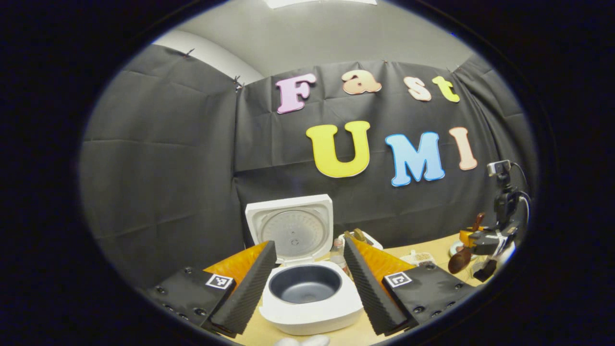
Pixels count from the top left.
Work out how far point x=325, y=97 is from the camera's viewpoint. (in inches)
The camera is separated from point x=325, y=97 by 33.5 in.

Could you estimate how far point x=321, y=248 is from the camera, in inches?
The camera depth at point x=321, y=248 is 17.9 in.

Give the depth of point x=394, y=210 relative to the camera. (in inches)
The distance from the camera to point x=394, y=210 is 28.5 in.

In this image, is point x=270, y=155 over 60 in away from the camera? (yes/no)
no

